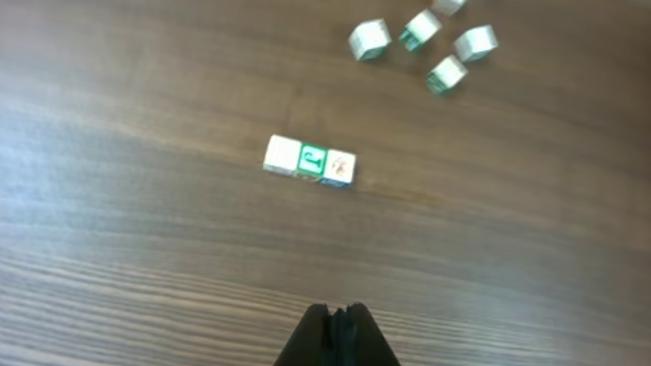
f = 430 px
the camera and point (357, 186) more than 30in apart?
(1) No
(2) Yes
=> 1
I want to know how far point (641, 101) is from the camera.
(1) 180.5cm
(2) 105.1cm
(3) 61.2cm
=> 3
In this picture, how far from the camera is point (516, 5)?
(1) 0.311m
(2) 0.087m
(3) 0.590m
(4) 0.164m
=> 3
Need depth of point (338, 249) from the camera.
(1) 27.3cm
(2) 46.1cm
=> 2
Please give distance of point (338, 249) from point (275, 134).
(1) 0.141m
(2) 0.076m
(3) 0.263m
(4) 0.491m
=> 1
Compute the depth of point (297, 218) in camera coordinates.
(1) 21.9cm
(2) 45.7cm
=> 2
